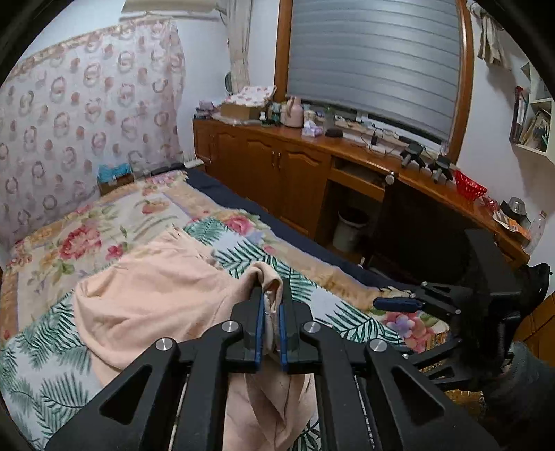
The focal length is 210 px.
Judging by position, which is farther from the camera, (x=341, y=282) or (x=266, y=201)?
(x=266, y=201)

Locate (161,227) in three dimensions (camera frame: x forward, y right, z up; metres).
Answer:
(0.839, -0.471, 0.032)

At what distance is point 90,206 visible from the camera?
919 millimetres

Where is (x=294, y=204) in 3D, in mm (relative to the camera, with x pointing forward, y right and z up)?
(1458, 155, 204)

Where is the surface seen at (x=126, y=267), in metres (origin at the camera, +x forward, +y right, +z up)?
(0.290, -0.236, -0.054)

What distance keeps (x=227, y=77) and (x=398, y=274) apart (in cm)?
222.2

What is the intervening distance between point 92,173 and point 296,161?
165.1cm

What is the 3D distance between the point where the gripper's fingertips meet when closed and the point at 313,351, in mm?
63

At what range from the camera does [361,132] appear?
4.172ft

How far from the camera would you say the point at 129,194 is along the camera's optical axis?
3.422 ft

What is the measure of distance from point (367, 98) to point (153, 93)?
1708 mm

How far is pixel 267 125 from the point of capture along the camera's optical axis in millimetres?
1494

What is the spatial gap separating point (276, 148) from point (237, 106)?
1.800 ft

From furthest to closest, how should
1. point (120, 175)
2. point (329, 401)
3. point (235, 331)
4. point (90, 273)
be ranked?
1. point (120, 175)
2. point (90, 273)
3. point (235, 331)
4. point (329, 401)

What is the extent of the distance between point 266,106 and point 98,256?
1.578 m

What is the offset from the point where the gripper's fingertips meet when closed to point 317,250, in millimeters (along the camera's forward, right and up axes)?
(672, 174, -25)

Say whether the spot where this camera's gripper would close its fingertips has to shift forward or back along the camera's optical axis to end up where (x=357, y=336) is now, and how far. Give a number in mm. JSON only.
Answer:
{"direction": "forward", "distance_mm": 130}

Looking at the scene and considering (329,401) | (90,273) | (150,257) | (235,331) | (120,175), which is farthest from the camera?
(120,175)

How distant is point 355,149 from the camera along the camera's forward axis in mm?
1175

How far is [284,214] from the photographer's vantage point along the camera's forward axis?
157.1cm

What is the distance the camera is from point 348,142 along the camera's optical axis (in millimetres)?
1292

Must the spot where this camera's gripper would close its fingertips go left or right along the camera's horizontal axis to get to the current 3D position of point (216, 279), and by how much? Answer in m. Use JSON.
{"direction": "left", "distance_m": 0.078}

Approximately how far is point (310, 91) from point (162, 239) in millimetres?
1650

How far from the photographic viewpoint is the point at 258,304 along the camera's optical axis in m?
0.097

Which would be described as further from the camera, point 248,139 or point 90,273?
point 248,139

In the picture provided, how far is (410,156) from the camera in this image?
964 millimetres

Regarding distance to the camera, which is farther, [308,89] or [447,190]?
[308,89]
